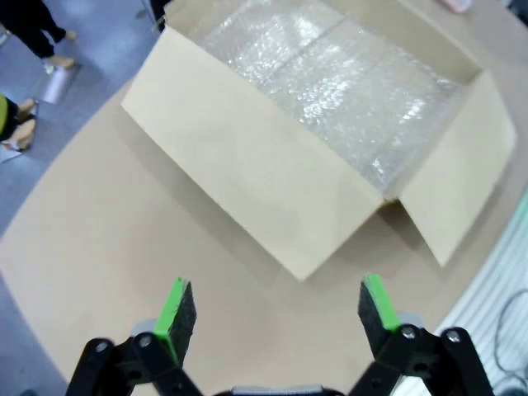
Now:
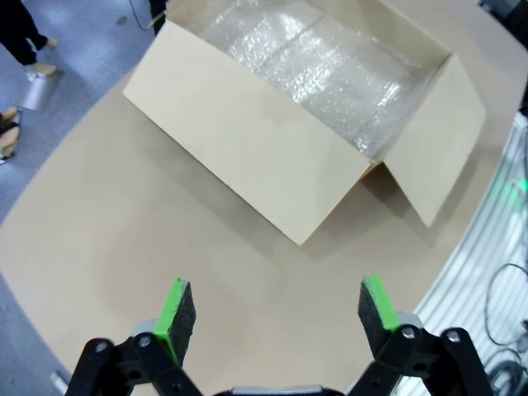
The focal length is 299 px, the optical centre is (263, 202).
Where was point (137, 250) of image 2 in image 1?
[134, 270]
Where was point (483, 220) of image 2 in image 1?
[503, 245]
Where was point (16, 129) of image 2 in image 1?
[33, 122]
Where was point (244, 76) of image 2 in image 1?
[247, 92]
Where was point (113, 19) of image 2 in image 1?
[133, 12]
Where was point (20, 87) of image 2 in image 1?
[38, 80]
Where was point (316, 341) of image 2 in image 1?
[314, 374]
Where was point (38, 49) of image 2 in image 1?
[56, 42]
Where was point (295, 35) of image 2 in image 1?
[311, 41]
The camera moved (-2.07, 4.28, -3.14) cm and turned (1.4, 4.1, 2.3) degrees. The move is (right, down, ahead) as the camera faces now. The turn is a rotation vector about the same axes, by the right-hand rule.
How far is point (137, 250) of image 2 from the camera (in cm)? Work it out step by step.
In image 1: (134, 270)
Lens distortion: too large to triangulate
Depth: about 39.4 cm
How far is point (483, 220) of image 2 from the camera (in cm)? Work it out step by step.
In image 1: (503, 245)
Lens distortion: too large to triangulate
Depth: about 54.7 cm
